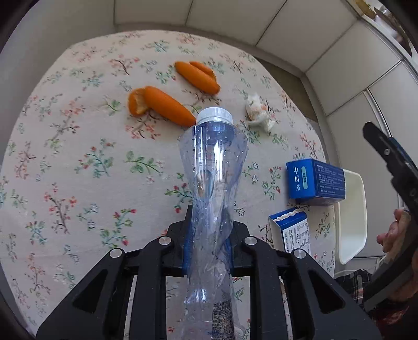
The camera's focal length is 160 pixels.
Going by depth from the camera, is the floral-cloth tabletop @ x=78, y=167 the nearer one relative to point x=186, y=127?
yep
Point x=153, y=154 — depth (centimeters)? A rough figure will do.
About 17 cm.
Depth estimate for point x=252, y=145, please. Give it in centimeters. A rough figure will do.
Somewhere near 22 cm.
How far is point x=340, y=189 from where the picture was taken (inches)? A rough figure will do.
8 in.
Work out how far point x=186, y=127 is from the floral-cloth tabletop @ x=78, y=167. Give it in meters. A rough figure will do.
About 0.14 m.
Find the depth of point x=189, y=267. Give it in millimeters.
The depth is 69 mm.
